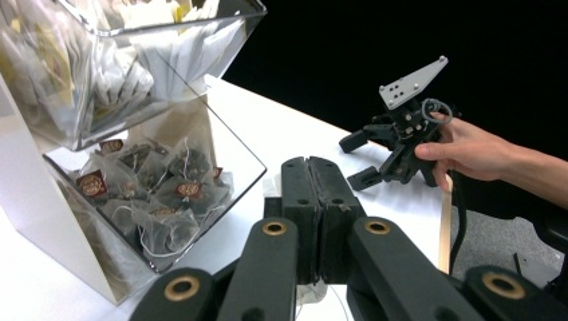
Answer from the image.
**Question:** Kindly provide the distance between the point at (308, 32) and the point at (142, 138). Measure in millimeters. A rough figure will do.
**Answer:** ~567 millimetres

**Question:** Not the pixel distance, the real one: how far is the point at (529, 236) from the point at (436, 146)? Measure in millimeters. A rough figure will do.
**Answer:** ~1474 millimetres

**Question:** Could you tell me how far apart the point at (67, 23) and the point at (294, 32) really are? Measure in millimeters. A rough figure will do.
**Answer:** ~670 millimetres

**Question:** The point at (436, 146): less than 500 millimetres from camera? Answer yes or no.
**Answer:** Yes

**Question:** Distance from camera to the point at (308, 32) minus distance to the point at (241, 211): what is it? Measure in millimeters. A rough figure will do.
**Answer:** ~393 millimetres

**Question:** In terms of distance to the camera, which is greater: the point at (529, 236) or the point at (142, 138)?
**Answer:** The point at (529, 236)

